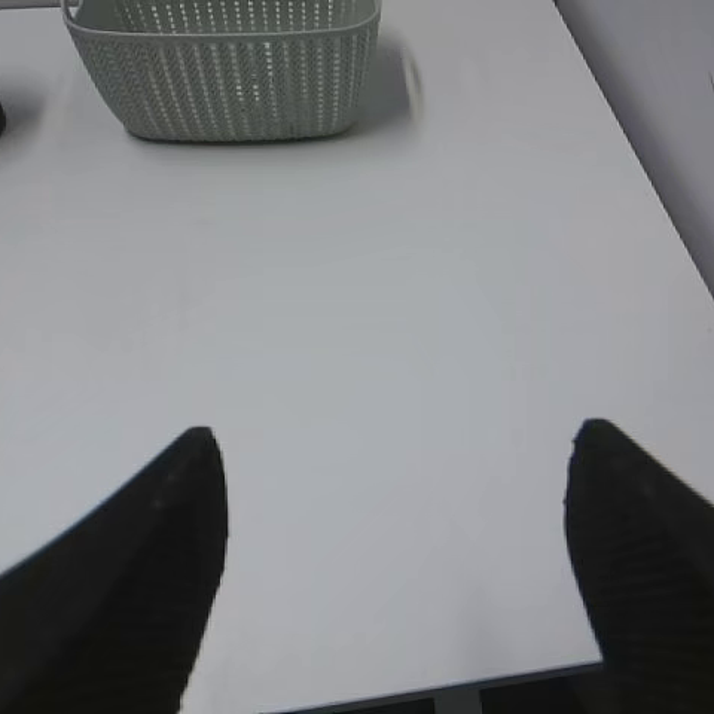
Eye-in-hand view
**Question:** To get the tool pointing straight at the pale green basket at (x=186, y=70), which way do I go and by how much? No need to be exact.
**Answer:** 12 centimetres left, then 3 centimetres up

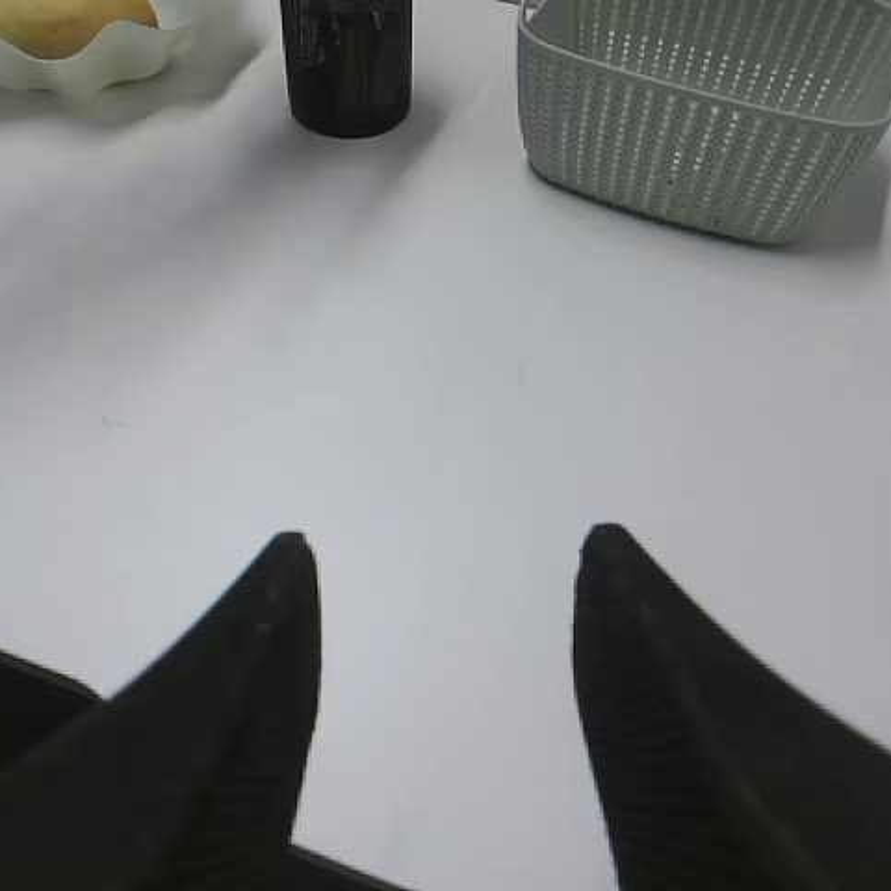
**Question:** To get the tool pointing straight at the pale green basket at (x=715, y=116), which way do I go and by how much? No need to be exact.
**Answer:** 13 centimetres right, then 2 centimetres up

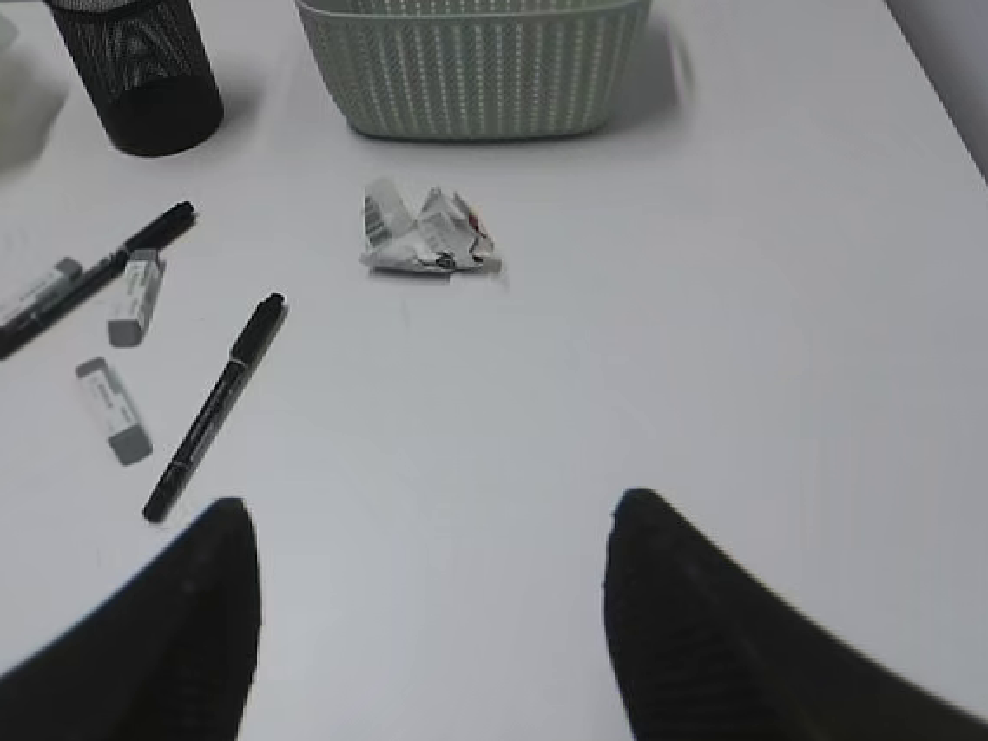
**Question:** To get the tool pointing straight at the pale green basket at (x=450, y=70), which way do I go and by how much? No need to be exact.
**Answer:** 2 centimetres right, then 4 centimetres up

